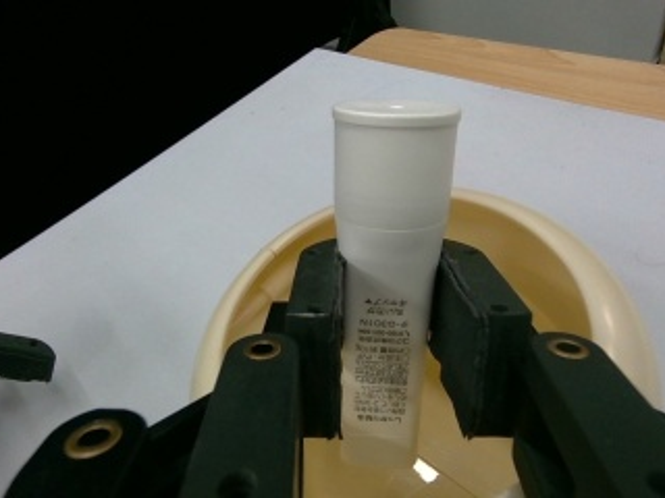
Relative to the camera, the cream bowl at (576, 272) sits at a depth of 9.2 centimetres.
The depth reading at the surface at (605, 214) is 22.1 centimetres.
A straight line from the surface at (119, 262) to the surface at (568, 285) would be 27.9 centimetres long.
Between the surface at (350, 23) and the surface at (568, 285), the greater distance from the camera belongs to the surface at (350, 23).
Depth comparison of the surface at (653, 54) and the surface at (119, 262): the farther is the surface at (653, 54).
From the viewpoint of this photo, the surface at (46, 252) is 32.8 centimetres away.
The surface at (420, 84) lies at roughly 35.2 centimetres from the camera.
